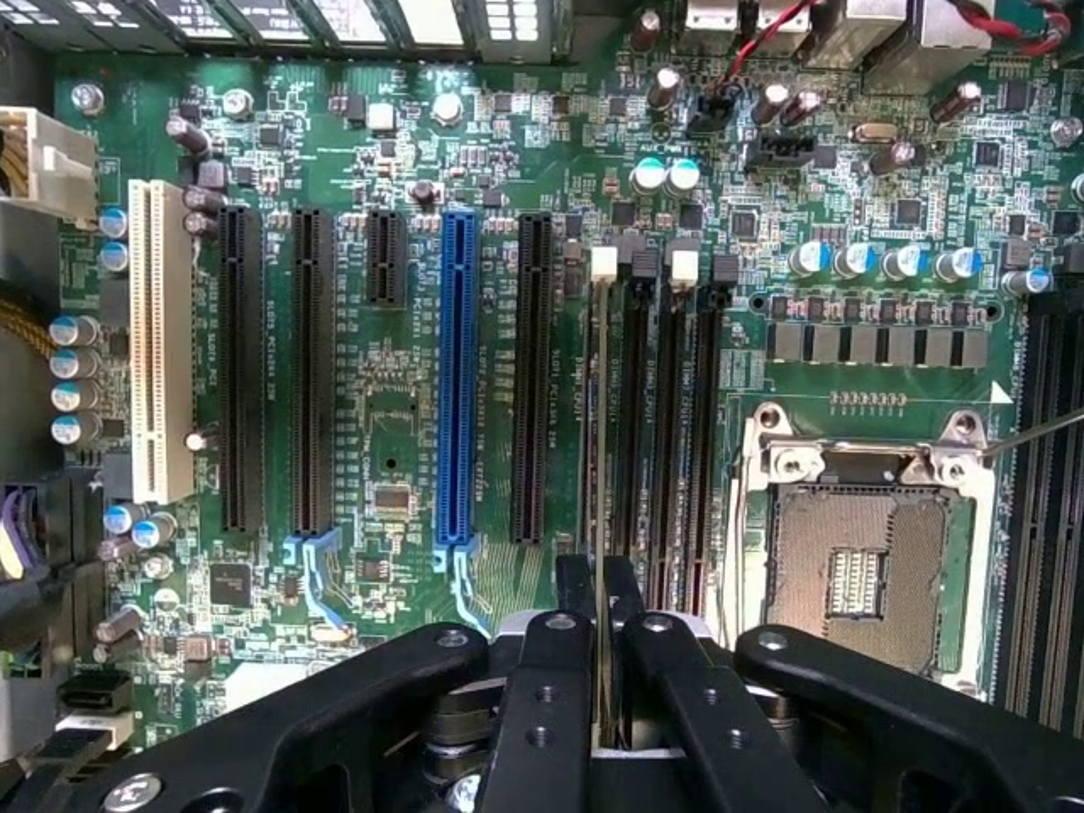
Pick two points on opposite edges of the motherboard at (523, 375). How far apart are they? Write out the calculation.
Real size ≈ 26.9 cm
Opposite edges: (65, 402), (1023, 346)
Apparent size = √((1023 − 65)² + (402 − 346)²) = 960 px
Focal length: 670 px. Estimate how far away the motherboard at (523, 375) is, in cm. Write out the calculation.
Depth = focal length × real size / apparent size = 670 × 26.9 / 960 = 18.8 cm
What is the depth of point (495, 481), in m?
0.192
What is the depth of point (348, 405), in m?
0.191
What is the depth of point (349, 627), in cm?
19.7
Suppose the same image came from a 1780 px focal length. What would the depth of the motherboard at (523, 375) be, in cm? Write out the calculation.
Depth = focal length × real size / apparent size = 1780 × 26.9 / 960 = 49.9 cm
